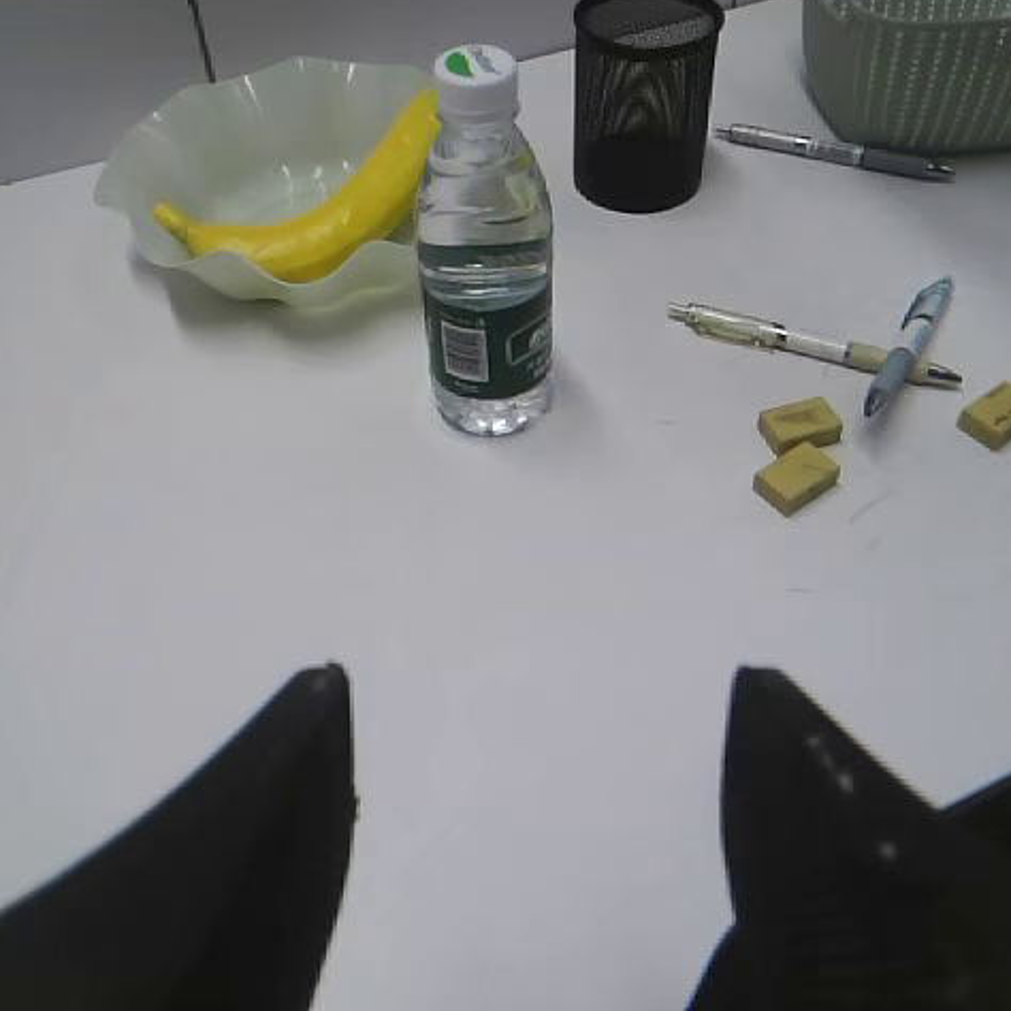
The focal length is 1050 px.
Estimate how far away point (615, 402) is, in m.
0.506
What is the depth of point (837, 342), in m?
0.519
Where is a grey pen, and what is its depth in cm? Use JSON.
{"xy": [856, 156], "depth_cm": 64.1}
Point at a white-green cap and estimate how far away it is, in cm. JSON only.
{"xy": [476, 73], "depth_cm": 38.3}
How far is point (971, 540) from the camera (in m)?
0.443
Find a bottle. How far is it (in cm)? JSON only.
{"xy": [485, 227], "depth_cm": 41.4}
